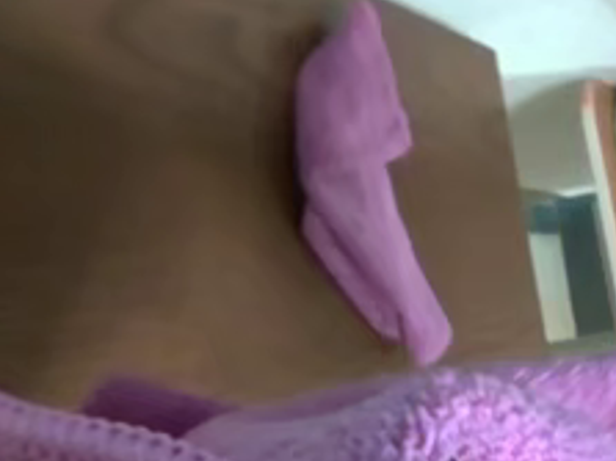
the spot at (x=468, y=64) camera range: 880 millimetres
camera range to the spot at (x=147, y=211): 489 millimetres
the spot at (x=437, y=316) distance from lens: 681 millimetres
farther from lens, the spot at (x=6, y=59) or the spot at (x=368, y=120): The spot at (x=368, y=120)
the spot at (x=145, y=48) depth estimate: 510 millimetres
